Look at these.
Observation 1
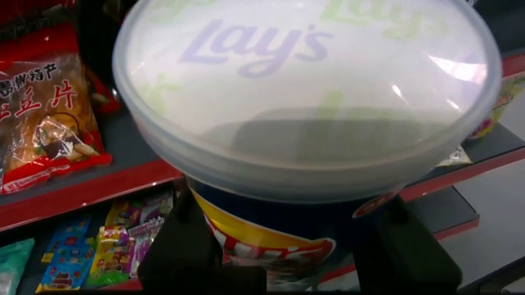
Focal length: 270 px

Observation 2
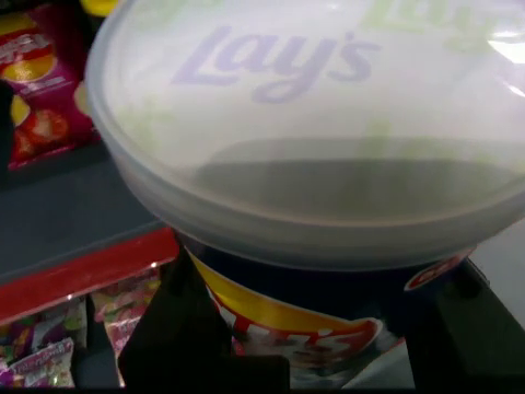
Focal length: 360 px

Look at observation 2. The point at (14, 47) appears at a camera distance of 425 millimetres.
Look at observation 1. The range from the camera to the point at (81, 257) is 763 millimetres.
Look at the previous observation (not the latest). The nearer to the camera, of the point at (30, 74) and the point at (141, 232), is the point at (30, 74).
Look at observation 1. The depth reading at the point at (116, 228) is 802 millimetres.
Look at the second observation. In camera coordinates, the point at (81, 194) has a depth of 433 millimetres.
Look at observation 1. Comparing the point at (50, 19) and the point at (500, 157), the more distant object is the point at (500, 157).
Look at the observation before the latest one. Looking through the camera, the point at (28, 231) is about 838 millimetres away.
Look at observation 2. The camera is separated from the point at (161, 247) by 380 millimetres.
